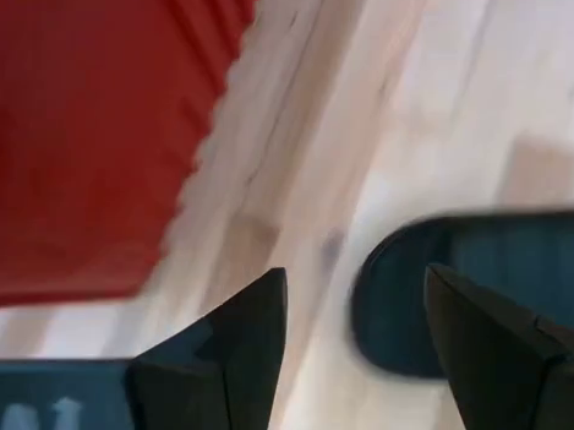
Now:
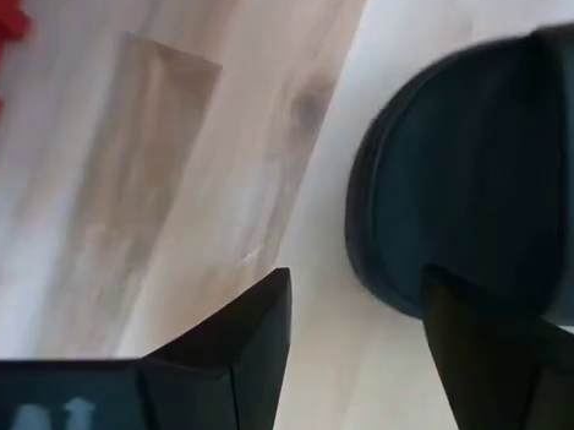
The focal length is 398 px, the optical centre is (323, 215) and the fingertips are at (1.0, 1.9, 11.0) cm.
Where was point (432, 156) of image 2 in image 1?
[394, 286]
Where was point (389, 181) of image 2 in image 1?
[370, 300]
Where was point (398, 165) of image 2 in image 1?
[375, 291]
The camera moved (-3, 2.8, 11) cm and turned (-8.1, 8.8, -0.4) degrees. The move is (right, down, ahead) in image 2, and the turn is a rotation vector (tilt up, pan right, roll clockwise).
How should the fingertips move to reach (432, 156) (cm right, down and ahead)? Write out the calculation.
In image 1: (394, 286)
Lens distortion: small
Corrected for the turn = (394, 286) rotated by (8.1, -8.8, 0.4) degrees = (331, 229)
Disparity in x = 331 - 432 = -101 px
Pixels from centre = 331 - 323 = 8 px
Depth = (focal length * move right - pixels from centre * move ahead) / disparity = (398 * (-3) - 8 * 11) / (-101) = (-1194 - 88) / (-101) = -1282 / (-101) = 12.7 cm
Right of the camera = (x - centre x) * depth / focal length = (432 - 323) * 12.7 / 398 = 3.5 cm
Down from the camera = (y - centre y) * depth / focal length = (156 - 215) * 12.7 / 398 = -1.9 cm
Offset = (right, down, depth) - fingertips = (3.5, -1.9, 12.7) - (1.0, 1.9, 11.0) = (2.5, -3.8, 1.7) cm
Between the fingers? no
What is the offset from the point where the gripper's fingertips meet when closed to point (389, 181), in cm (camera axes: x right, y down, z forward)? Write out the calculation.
In image 1: (370, 300)
Lens distortion: small
Corrected for the turn = (370, 300) rotated by (8.1, -8.8, 0.4) degrees = (308, 242)
Disparity in x = 308 - 389 = -81 px
Pixels from centre = 308 - 323 = -15 px
Depth = (focal length * move right - pixels from centre * move ahead) / disparity = (398 * (-3) - (-15) * 11) / (-81) = (-1194 - (-165)) / (-81) = -1029 / (-81) = 12.7 cm
Right of the camera = (x - centre x) * depth / focal length = (389 - 323) * 12.7 / 398 = 2.1 cm
Down from the camera = (y - centre y) * depth / focal length = (181 - 215) * 12.7 / 398 = -1.1 cm
Offset = (right, down, depth) - fingertips = (2.1, -1.1, 12.7) - (1.0, 1.9, 11.0) = (1.1, -3.0, 1.7) cm
Between the fingers? no
